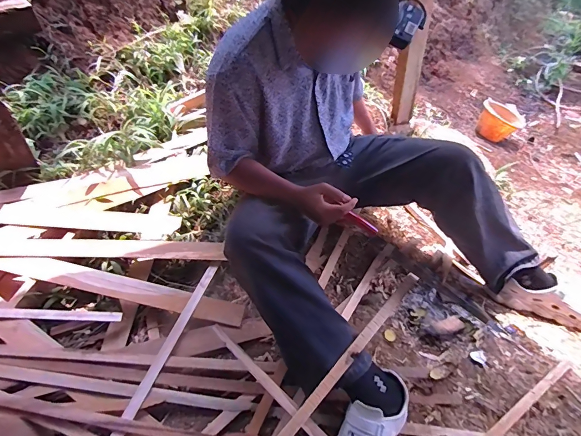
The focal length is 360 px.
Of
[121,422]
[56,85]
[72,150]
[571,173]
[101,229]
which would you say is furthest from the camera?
[571,173]

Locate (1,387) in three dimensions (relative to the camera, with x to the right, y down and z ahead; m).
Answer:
(-0.609, 0.356, 0.741)

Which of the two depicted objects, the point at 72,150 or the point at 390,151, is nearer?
the point at 390,151

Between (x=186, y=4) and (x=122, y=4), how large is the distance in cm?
31.0

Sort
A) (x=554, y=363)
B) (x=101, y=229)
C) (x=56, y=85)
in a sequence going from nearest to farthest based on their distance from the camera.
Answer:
1. (x=554, y=363)
2. (x=101, y=229)
3. (x=56, y=85)

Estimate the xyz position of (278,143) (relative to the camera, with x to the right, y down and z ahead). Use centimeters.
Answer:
(-3.1, -19.0, 90.1)

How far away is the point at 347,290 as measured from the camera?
3.339ft

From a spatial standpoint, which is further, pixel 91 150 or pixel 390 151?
pixel 91 150

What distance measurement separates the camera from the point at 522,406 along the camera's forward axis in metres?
0.815

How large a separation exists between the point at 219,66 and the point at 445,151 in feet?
2.008

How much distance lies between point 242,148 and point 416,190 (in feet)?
1.672

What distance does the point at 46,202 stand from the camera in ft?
3.419

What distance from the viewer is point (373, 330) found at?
768 millimetres

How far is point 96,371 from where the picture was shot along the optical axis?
0.799 metres

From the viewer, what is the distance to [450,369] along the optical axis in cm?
88.3

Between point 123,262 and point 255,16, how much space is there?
723mm

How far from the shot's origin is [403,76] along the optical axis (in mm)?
1528

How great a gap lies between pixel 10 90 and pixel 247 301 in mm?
1263

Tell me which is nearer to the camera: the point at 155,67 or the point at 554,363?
the point at 554,363

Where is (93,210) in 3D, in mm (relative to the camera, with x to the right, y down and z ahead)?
(-594, -23, 1048)

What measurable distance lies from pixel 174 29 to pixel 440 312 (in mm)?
1577

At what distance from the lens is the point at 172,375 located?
0.809m

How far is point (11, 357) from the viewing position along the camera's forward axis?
780 mm
